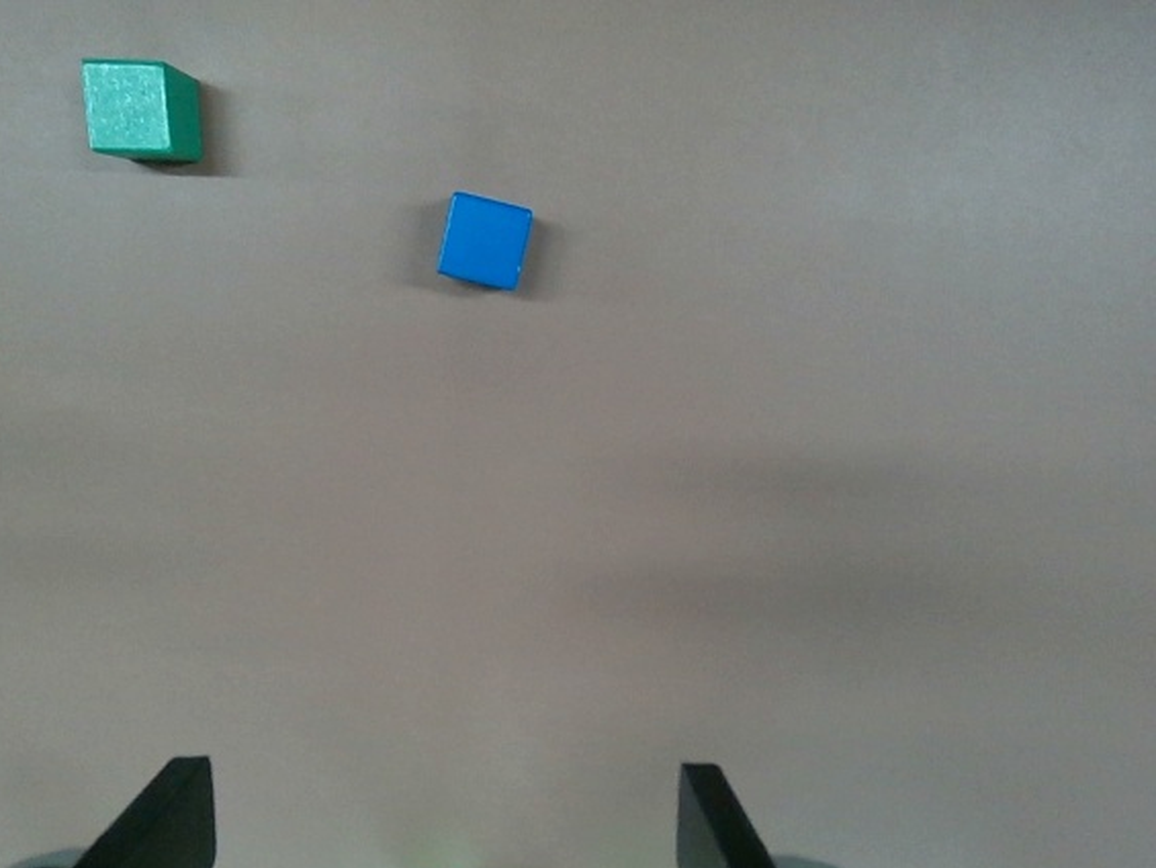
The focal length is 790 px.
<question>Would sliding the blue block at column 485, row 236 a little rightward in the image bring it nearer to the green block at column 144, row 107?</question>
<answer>No</answer>
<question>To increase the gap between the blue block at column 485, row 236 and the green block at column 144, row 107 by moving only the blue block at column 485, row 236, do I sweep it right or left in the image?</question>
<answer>Right</answer>
